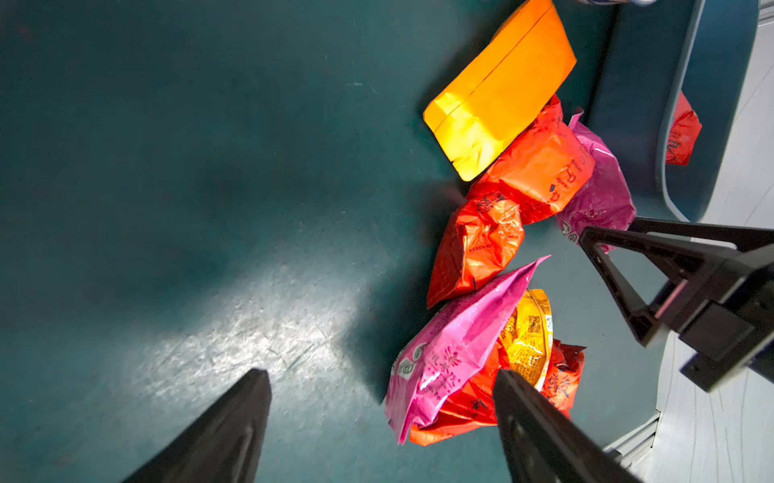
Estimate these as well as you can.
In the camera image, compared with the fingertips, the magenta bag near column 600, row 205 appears higher.
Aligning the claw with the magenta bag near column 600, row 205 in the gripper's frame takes 17.1 cm to the right and 1.2 cm up.
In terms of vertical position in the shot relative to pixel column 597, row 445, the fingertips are further up.
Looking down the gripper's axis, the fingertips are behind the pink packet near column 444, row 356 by 4.4 cm.
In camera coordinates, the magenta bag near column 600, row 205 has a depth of 21.4 cm.
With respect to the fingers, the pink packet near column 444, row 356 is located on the right.
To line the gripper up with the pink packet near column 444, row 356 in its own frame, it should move 3.3 cm to the right and 3.6 cm down.
